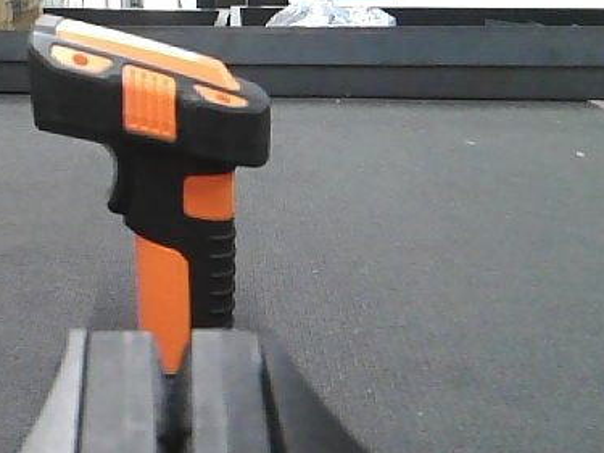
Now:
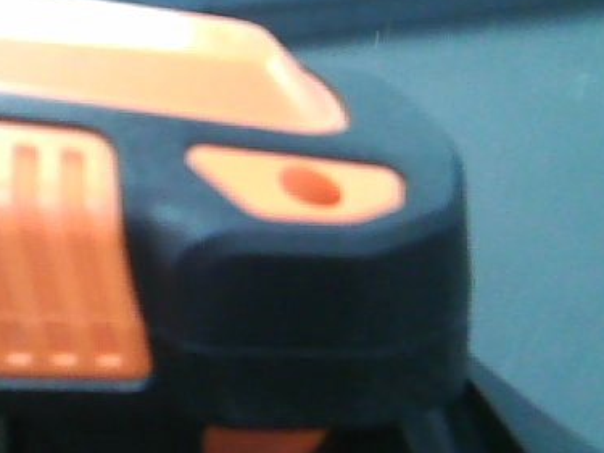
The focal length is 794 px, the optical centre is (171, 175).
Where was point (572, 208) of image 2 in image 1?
[432, 208]
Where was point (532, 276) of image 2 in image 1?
[393, 236]
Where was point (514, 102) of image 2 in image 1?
[420, 150]
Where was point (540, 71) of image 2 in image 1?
[446, 135]
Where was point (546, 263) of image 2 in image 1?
[404, 231]
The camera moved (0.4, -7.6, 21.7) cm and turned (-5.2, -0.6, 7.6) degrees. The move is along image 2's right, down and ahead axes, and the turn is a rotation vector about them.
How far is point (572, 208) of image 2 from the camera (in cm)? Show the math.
Match in image 1: (432, 208)
Lens distortion: small
With the camera's turn undone = (432, 208) rotated by (5.2, 0.6, -7.6) degrees = (439, 100)
Shift in x = 439 - 572 = -133 px
Pixels from centre = 439 - 171 = 268 px
Depth = (focal length × move right - pixels from centre × move ahead) / shift = (794 × 0.4 - 268 × 21.7) / (-133) = (317.6 - 5815.6) / (-133) = -5498 / (-133) = 41.3 cm
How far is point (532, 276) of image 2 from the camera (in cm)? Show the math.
Match in image 1: (393, 236)
Lens distortion: small
With the camera's turn undone = (393, 236) rotated by (5.2, 0.6, -7.6) degrees = (403, 134)
Shift in y = 134 - 276 = -142 px
Pixels from centre = 134 - 175 = -41 px
Depth = (focal length × move down - pixels from centre × move ahead) / shift = (794 × (-7.6) - (-41) × 21.7) / (-142) = (-6034.4 - (-889.7)) / (-142) = -5144.7 / (-142) = 36.2 cm
